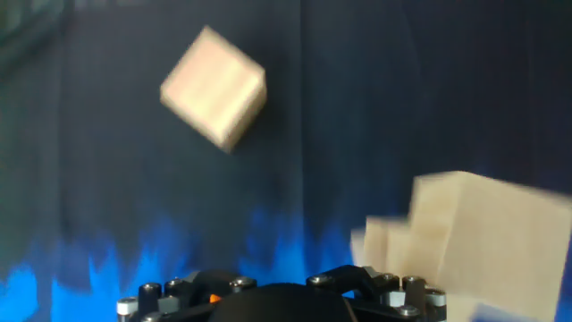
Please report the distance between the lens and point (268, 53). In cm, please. about 40 cm
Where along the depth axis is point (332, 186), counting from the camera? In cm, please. about 39 cm
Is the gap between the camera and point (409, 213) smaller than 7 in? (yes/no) no
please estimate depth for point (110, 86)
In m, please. about 0.39 m
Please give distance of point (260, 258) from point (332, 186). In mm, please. about 98 mm
